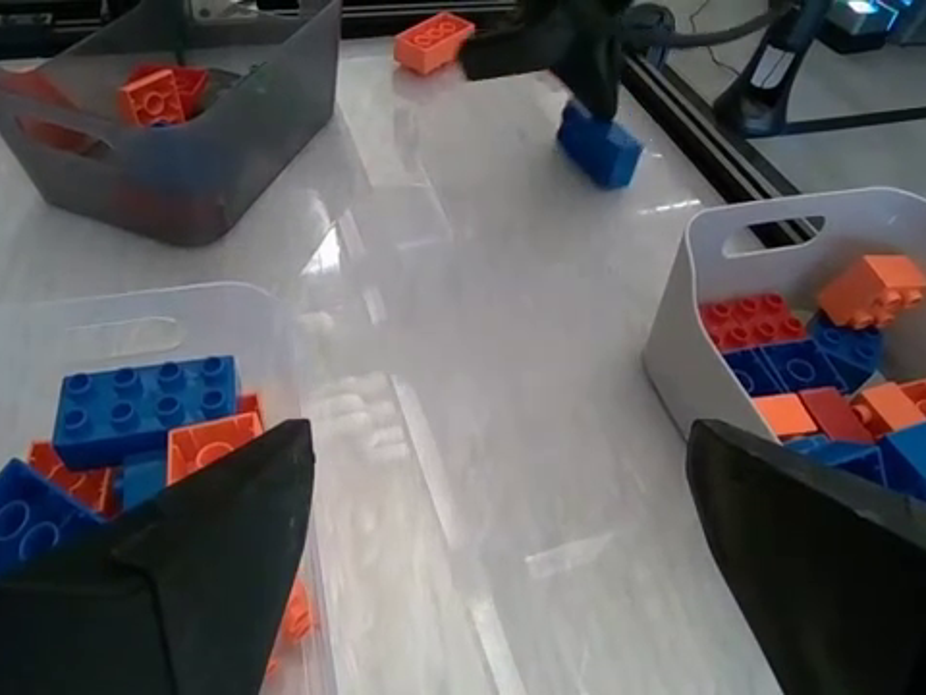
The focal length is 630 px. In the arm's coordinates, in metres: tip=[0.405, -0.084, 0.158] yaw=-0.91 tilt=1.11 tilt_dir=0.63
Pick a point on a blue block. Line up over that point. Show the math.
Blue block: at (600, 147)
Spot straight below the gripper: below the image
Error right in the image: about 0.105 m
Error up in the image: about 0.320 m
Image right, in the arm's axes = (cos(yaw), sin(yaw)) = (cos(-0.91), sin(-0.91)) = (0.614, -0.790)
Image up, in the arm's axes = (-sin(yaw), cos(yaw)) = (0.790, 0.614)
Move = error right * image right + error up * image up = 0.105 * (0.614, -0.790) + 0.320 * (0.790, 0.614) = (0.317, 0.114) m
Goal = tip + move = (0.405, -0.084) + (0.317, 0.114) = (0.722, 0.030) m
Length of the move = sqrt(0.317^2 + 0.114^2) = 0.337 m
Lined up already (within 0.02 m)? 0.337 >= 0.02, so no
